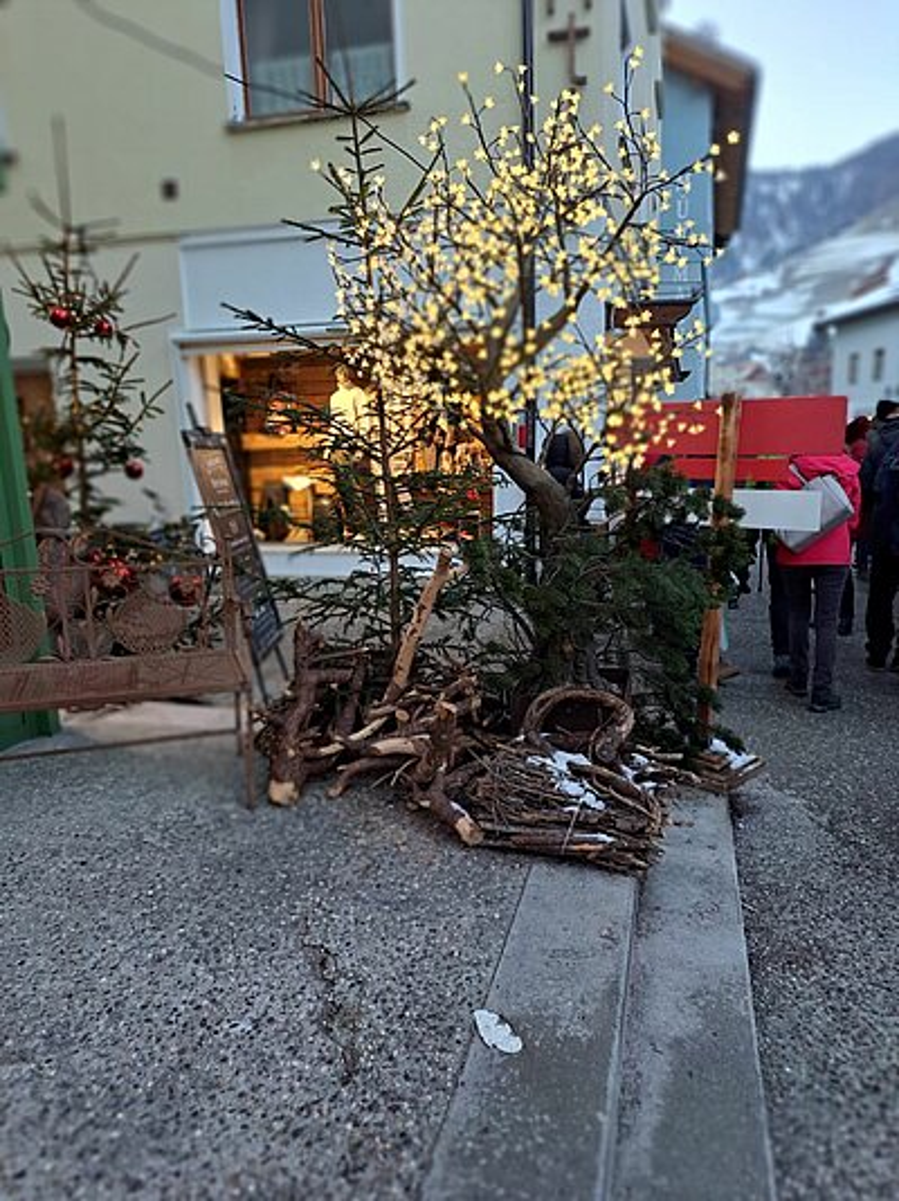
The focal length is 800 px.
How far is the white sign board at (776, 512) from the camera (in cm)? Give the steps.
Endpoints: (732, 503), (820, 505)
True size ≈ 35.6 cm
Apparent size = √((820 - 732)² + (505 - 503)²) = 88 px
Distance from the camera = focal length · true size / apparent size = 800 · 35.6 / 88 = 323.6 cm
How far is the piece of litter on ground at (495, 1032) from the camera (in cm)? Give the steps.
Endpoints: (473, 1014), (519, 1053)
True size ≈ 14.0 cm
Apparent size = √((519 - 473)² + (1053 - 1014)²) = 60 px
Distance from the camera = focal length · true size / apparent size = 800 · 14.0 / 60 = 186.7 cm
